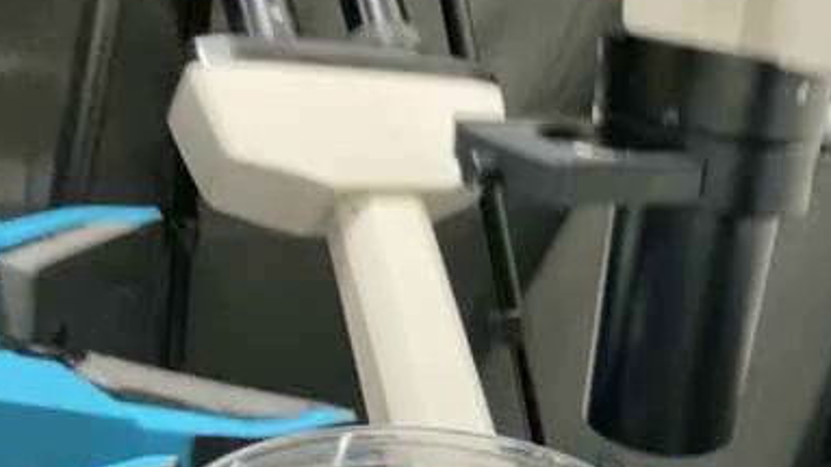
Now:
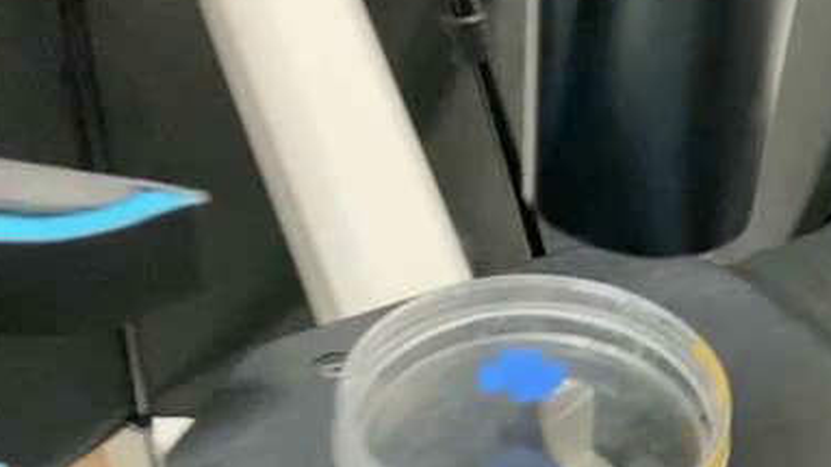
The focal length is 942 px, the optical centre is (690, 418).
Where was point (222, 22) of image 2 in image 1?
[365, 309]
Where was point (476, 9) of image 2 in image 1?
[517, 307]
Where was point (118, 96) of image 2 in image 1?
[202, 363]
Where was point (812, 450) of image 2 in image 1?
out of view
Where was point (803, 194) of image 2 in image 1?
out of view
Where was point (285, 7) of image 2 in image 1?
[412, 301]
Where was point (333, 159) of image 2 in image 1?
[431, 404]
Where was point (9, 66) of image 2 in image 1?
[119, 335]
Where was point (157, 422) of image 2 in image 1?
out of view
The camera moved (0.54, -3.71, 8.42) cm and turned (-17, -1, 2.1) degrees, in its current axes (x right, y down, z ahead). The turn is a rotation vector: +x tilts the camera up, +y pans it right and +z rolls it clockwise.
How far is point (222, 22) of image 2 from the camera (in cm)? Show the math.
Same point in image 1: (365, 309)
Lens distortion: small
Without the rotation = (365, 309) rotated by (17, 1, -2.1) degrees = (348, 21)
Parallax in x = 348 - 222 = 126 px
Pixels from centre = 348 - 690 = -342 px
Depth = (focal length * move right - pixels from centre * move ahead) / parallax = (942 * 0.54 - (-342) * 8.42) / 126 = (508.68 - (-2879.64)) / 126 = 3388.32 / 126 = 26.9 cm
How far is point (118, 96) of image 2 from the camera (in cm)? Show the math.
Same point in image 1: (202, 363)
Lens distortion: too large to triangulate
Depth by eye ≈ 70.7 cm
